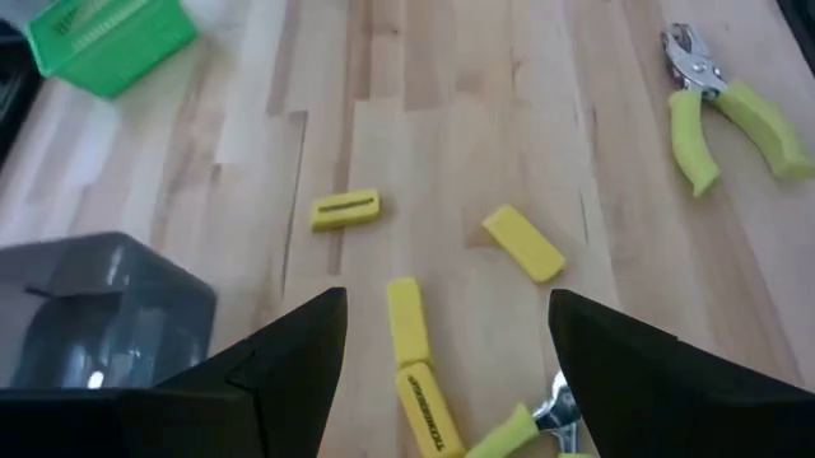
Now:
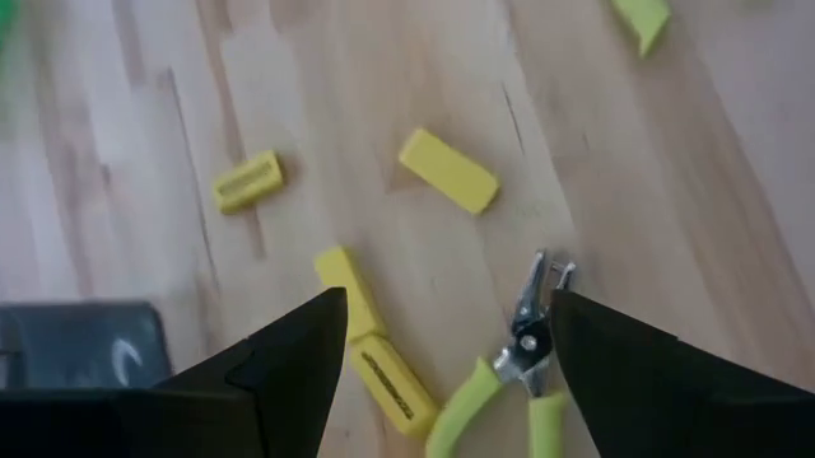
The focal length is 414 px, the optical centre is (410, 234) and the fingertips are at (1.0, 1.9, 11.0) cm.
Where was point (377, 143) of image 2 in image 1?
[467, 207]
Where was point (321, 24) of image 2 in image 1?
[443, 115]
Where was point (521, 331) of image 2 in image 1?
[562, 389]
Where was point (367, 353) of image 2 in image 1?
[414, 377]
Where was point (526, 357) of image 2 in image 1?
[564, 413]
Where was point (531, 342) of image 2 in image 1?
[571, 400]
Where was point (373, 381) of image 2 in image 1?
[413, 405]
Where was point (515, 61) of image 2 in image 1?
[592, 179]
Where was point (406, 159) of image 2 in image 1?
[489, 226]
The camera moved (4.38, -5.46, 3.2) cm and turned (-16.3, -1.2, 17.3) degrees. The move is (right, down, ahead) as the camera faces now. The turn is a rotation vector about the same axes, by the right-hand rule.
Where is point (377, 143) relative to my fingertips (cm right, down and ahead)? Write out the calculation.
In image 1: (467, 207)
Lens distortion: small
Without the rotation = (467, 207) rotated by (16.3, 1.2, -17.3) degrees = (450, 66)
Shift in y = 66 - 143 = -77 px
Pixels from centre = 66 - 234 = -168 px
Depth = (focal length * move down - pixels from centre * move ahead) / shift = (414 * (-5.46) - (-168) * 3.2) / (-77) = (-2260.44 - (-537.6)) / (-77) = -1722.84 / (-77) = 22.4 cm
Right of the camera = (x - centre x) * depth / focal length = (377 - 410) * 22.4 / 414 = -1.8 cm
Down from the camera = (y - centre y) * depth / focal length = (143 - 234) * 22.4 / 414 = -4.9 cm
Offset = (right, down, depth) - fingertips = (-1.8, -4.9, 22.4) - (1.0, 1.9, 11.0) = (-2.8, -6.8, 11.4) cm
Would closing now pinch that exact spot? no
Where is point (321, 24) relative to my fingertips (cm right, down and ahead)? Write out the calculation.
In image 1: (443, 115)
Lens distortion: small
Without the rotation = (443, 115) rotated by (16.3, 1.2, -17.3) degrees = (395, -33)
Shift in x = 395 - 321 = 74 px
Pixels from centre = 395 - 410 = -15 px
Depth = (focal length * move right - pixels from centre * move ahead) / shift = (414 * 4.38 - (-15) * 3.2) / 74 = (1813.32 - (-48)) / 74 = 1861.32 / 74 = 25.2 cm
Right of the camera = (x - centre x) * depth / focal length = (321 - 410) * 25.2 / 414 = -5.4 cm
Down from the camera = (y - centre y) * depth / focal length = (24 - 234) * 25.2 / 414 = -12.8 cm
Offset = (right, down, depth) - fingertips = (-5.4, -12.8, 25.2) - (1.0, 1.9, 11.0) = (-6.4, -14.7, 14.2) cm
Would closing now pinch that exact spot? no
